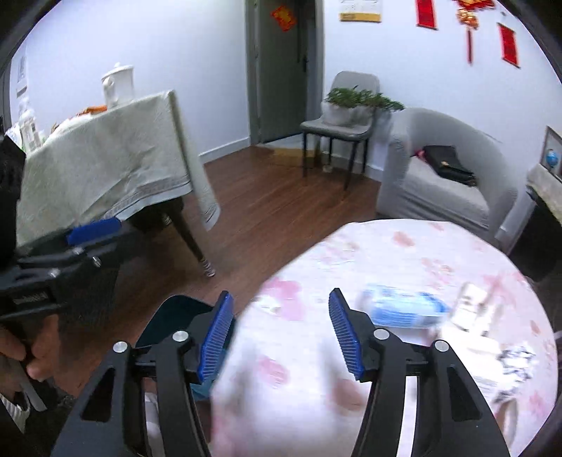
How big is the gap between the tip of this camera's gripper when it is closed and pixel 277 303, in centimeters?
7.3

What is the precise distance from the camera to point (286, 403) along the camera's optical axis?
0.127m

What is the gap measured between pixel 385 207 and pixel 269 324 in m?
1.001

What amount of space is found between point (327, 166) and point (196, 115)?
4.039 ft

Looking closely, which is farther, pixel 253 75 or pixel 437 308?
pixel 253 75

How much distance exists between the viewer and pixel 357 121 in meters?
1.222

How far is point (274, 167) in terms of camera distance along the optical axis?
5.574ft

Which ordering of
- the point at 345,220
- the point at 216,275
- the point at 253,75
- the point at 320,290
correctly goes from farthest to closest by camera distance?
the point at 253,75
the point at 345,220
the point at 216,275
the point at 320,290

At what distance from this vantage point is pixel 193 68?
1.285 meters

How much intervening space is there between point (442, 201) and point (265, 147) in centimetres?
180.3

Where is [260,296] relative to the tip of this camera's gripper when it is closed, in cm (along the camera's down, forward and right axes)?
(2.1, 7.5, -2.1)

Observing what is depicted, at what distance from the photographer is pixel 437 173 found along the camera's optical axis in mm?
836

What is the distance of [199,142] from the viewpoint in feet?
5.769

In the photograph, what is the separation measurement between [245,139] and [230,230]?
1454mm

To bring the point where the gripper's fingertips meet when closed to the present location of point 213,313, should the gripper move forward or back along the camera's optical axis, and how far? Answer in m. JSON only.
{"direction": "back", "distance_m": 0.035}

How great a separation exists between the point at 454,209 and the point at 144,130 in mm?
1160

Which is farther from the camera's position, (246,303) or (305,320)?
(246,303)

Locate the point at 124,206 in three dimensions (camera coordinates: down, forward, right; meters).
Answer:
(-0.080, 0.441, -0.398)

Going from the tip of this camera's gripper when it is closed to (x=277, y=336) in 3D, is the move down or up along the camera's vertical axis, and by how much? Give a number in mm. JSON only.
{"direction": "down", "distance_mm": 49}

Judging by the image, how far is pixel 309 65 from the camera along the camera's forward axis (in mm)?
2090

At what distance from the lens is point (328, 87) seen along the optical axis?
1.347m

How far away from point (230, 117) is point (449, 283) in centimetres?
218.8

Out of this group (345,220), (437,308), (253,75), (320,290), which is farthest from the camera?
(253,75)

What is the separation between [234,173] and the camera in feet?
5.434

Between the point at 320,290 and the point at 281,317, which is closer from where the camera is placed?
the point at 281,317

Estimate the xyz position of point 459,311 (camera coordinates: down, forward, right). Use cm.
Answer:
(8.3, 17.0, 20.2)

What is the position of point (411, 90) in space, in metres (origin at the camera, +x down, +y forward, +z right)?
(-0.970, 0.982, 0.866)
